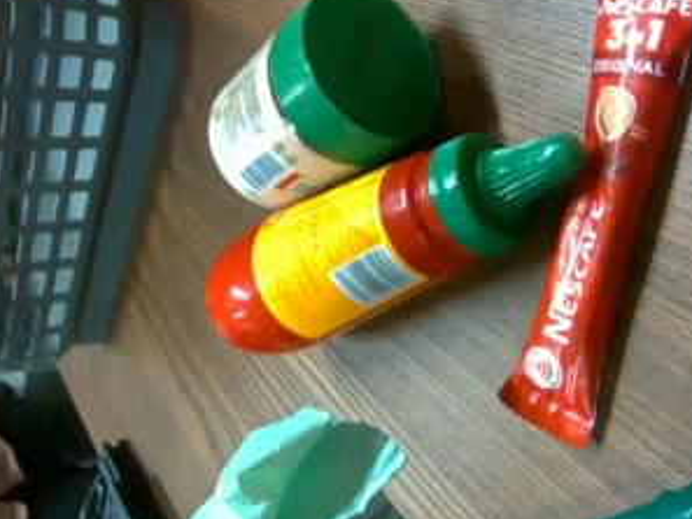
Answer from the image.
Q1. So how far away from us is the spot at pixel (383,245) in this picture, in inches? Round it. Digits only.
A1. 11

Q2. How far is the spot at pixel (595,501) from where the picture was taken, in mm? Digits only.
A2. 252

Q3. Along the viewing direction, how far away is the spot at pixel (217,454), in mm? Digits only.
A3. 474

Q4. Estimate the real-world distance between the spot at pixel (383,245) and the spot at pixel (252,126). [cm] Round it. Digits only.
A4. 8

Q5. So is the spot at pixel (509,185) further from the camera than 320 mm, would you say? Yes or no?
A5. No

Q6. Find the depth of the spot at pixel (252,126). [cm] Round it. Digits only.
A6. 30

